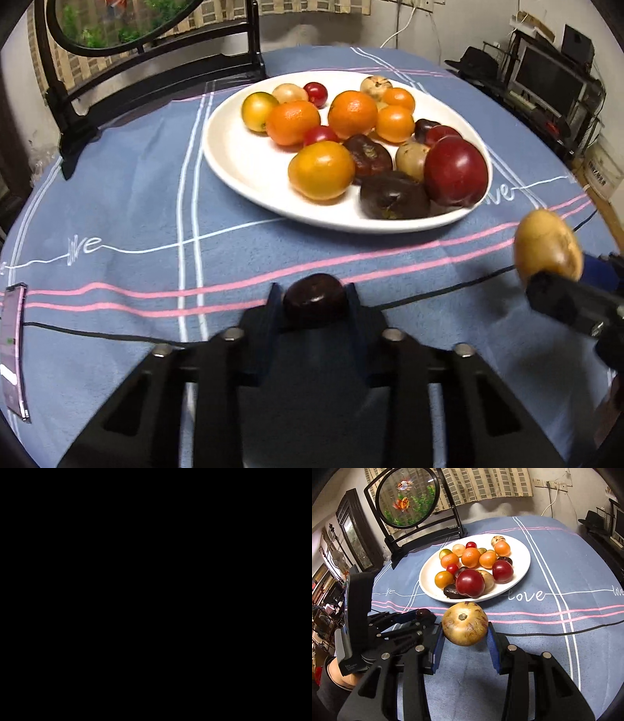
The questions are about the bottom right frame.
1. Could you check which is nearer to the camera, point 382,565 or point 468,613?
Of point 382,565 and point 468,613, the one in front from the camera's view is point 468,613.
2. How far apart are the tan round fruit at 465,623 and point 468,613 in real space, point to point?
The estimated distance from point 468,613 to the tan round fruit at 465,623 is 1.0 centimeters.
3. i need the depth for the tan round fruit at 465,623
The camera is separated from the tan round fruit at 465,623 by 10.7 centimeters.
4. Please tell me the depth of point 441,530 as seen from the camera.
The camera's distance to point 441,530 comes out to 41.9 centimeters.
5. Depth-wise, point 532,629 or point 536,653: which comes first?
Looking at point 532,629 and point 536,653, the camera sits closer to point 536,653.
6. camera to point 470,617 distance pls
The z-distance from the camera to point 470,617 is 10.9 centimeters.
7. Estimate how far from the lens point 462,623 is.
The camera is separated from point 462,623 by 10.8 centimeters.
